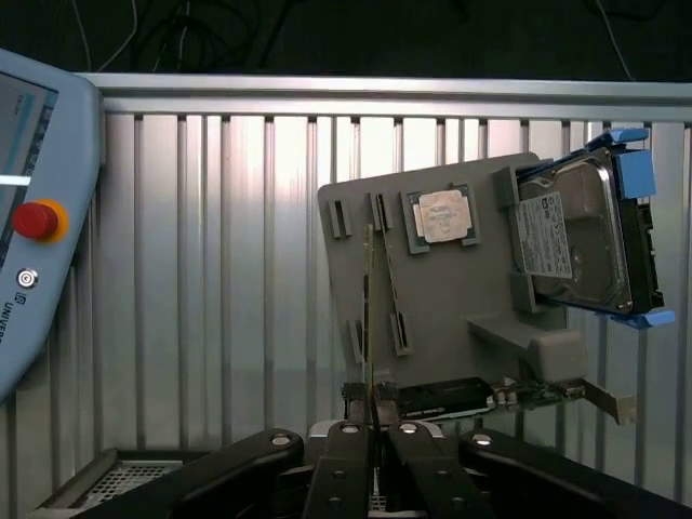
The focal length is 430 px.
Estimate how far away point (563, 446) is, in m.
0.405
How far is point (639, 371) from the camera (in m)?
0.407
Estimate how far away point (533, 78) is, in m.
1.240
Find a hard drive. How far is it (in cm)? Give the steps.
Pixel: (585, 249)
Edges: (571, 157), (593, 309)
Size in pixels = sqrt((593 - 571)^2 + (309 - 157)^2) = 154 px
Physical size: about 10.3 cm
Distance from the camera = focal length * physical size / size in pixels = 430 * 10.3 / 154 = 28.8 cm
